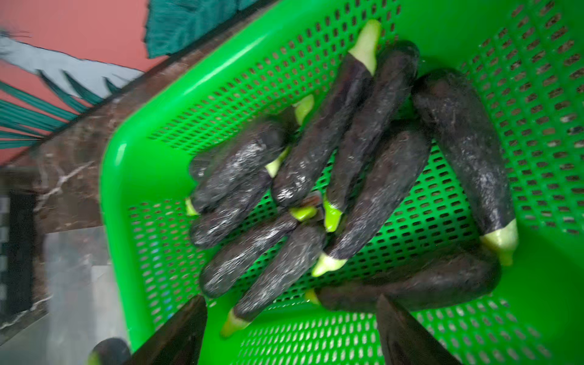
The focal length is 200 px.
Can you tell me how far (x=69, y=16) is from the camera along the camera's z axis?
9.94 inches

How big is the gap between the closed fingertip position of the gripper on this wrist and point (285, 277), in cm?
11.6

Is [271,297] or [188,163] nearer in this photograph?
[271,297]

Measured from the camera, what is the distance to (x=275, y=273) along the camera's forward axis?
20.8 cm

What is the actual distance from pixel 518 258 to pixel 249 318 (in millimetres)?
239

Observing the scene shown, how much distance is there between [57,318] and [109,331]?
0.528 feet

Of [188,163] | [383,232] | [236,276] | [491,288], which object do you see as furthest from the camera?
[188,163]

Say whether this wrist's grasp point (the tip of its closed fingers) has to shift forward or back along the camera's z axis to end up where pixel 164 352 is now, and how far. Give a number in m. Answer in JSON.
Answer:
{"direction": "back", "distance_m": 0.032}

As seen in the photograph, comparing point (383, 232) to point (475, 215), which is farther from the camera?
point (383, 232)

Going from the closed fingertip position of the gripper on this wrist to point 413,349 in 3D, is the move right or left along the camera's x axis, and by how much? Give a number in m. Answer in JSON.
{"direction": "right", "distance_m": 0.040}

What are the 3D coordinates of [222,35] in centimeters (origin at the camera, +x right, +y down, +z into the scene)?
(-9.2, -19.4, 27.9)

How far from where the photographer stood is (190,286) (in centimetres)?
23.5

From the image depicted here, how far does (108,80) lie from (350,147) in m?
0.43

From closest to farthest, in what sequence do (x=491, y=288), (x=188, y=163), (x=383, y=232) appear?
(x=491, y=288) → (x=383, y=232) → (x=188, y=163)

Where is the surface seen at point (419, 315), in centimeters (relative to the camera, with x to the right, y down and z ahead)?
(10.9, 9.9, 17.0)

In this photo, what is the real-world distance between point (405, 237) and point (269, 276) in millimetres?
139

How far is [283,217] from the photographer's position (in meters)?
0.21

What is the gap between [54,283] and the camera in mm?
412

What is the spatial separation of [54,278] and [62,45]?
0.41 meters

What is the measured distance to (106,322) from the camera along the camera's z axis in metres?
0.36

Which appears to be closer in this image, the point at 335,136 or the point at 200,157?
the point at 335,136

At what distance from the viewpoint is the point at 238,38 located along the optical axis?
152mm

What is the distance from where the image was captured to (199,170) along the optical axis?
0.23 m

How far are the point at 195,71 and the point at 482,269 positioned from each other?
263mm

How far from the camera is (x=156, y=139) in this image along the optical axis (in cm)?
20.9

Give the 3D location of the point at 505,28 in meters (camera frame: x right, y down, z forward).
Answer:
(0.146, -0.100, 0.138)

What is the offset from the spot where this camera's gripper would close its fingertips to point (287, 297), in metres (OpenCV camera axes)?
(-0.002, 0.066, 0.139)
